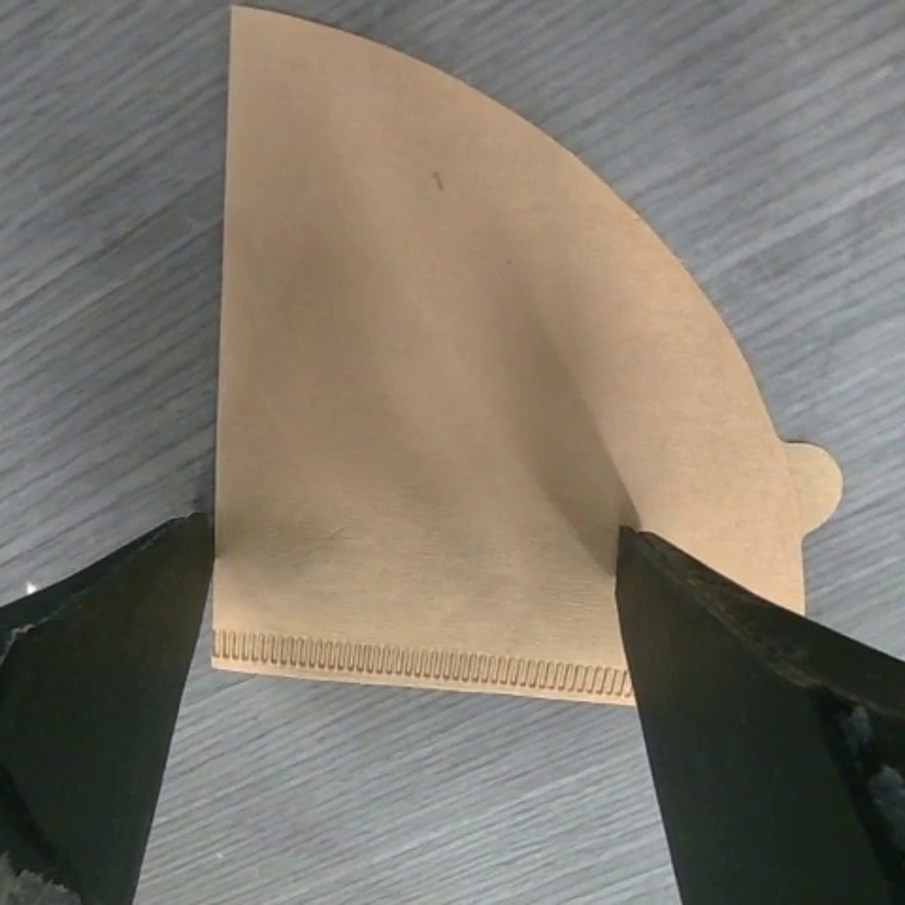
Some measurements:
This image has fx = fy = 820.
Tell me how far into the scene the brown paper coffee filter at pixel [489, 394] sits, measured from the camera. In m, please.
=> 0.143
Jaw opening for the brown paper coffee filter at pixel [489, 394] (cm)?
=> 9.1
